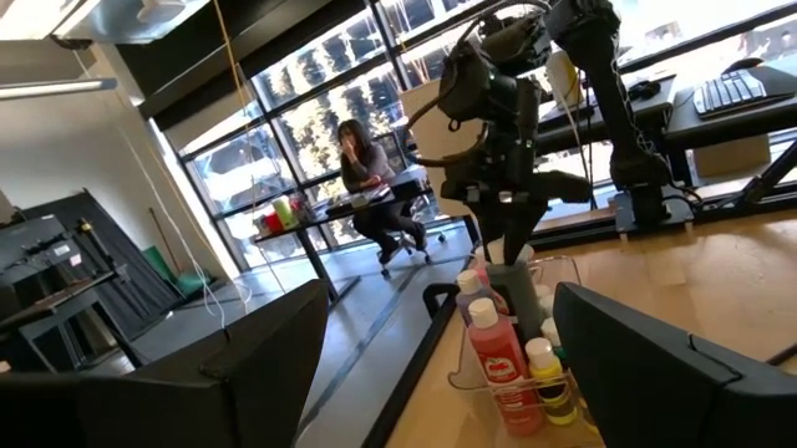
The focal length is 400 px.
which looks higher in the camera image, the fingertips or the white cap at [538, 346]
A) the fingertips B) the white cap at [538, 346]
A)

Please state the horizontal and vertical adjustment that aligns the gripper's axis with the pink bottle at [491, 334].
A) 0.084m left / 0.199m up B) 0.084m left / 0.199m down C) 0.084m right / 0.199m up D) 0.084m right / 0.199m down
D)

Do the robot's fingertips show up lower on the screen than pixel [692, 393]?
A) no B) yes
A)

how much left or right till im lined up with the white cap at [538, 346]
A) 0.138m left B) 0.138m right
B)

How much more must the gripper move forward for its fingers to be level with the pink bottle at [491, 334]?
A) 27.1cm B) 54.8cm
A)

